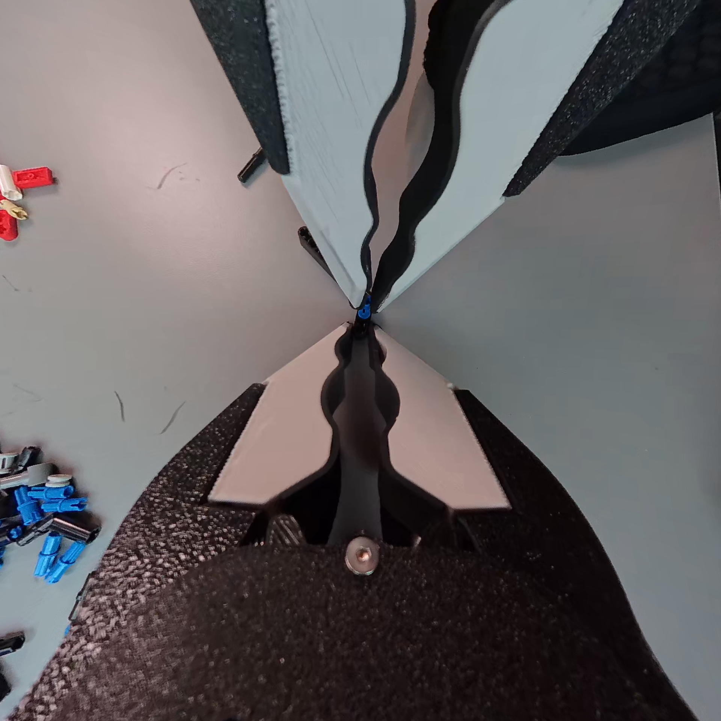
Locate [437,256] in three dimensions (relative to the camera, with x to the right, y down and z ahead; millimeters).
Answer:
(25, -34, 100)

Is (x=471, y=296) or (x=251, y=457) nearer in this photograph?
(x=251, y=457)

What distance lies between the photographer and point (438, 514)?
64mm

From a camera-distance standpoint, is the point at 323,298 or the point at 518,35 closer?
the point at 518,35

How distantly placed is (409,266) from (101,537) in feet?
0.548

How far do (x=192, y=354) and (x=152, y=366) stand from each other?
0.019m

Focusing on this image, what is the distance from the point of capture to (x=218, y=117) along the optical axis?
0.177m

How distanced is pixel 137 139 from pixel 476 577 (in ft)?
0.814

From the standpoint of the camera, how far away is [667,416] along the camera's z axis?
15.3cm

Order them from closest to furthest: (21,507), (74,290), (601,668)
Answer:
(601,668) → (21,507) → (74,290)

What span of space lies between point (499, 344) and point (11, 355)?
236mm

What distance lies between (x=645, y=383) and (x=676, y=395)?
0.017 meters

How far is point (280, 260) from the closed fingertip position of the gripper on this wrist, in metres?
0.058

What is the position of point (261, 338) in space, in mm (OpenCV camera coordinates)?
(-50, -11, 151)

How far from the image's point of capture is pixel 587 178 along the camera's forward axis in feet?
0.596

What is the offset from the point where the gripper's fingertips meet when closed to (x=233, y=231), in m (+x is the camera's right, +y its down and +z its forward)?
(-0.068, -0.055, 0.010)

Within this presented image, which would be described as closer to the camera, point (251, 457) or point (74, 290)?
point (251, 457)

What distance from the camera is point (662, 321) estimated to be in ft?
0.538

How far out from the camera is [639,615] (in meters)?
0.132

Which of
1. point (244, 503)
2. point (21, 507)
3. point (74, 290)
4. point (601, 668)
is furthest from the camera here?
point (74, 290)

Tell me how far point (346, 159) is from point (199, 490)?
83 millimetres

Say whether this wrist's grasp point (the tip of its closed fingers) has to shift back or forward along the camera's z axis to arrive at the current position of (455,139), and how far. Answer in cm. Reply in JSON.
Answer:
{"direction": "back", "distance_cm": 8.3}

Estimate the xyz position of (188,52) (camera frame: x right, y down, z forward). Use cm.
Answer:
(-10.6, -19.0, 18.6)

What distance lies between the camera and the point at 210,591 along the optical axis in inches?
1.85

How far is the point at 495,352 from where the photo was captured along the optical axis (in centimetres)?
15.6

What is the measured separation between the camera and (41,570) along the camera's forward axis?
120 millimetres

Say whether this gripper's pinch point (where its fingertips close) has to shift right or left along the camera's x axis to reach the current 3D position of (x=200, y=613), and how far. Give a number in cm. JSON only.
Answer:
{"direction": "left", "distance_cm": 2.4}
